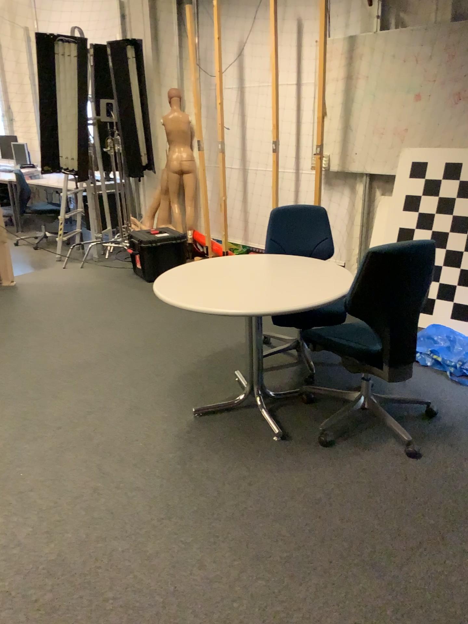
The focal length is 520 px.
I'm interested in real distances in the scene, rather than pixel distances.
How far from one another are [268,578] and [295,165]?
141 inches

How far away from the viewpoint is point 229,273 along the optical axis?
2666 mm

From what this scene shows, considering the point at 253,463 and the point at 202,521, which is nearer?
the point at 202,521

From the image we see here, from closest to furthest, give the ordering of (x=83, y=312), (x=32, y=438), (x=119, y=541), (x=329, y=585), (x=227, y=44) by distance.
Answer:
1. (x=329, y=585)
2. (x=119, y=541)
3. (x=32, y=438)
4. (x=83, y=312)
5. (x=227, y=44)

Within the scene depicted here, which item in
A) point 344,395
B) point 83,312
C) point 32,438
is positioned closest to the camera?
point 32,438

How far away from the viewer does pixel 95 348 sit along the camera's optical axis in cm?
354

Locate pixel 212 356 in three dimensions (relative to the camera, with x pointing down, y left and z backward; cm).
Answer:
(33, 14, -341)

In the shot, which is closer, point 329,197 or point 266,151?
point 329,197

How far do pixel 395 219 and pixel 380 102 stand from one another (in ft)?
2.95

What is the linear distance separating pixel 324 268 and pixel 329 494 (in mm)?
1133

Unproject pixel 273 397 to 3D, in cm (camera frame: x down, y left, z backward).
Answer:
(52, -23, -294)

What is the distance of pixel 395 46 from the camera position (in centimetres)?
379

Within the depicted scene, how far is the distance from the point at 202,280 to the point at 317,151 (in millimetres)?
2200

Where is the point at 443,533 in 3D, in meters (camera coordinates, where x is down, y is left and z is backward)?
(0.85, -0.78, -1.92)

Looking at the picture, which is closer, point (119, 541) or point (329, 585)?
point (329, 585)

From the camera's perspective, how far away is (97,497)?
7.05ft

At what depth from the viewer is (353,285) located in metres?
2.33

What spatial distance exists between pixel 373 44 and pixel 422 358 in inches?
93.4

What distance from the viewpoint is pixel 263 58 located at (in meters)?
4.58

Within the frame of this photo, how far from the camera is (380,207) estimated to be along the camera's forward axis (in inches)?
160

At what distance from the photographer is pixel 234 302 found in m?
2.21

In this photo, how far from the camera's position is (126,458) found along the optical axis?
2395 mm

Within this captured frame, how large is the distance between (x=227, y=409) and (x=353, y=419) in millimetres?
660
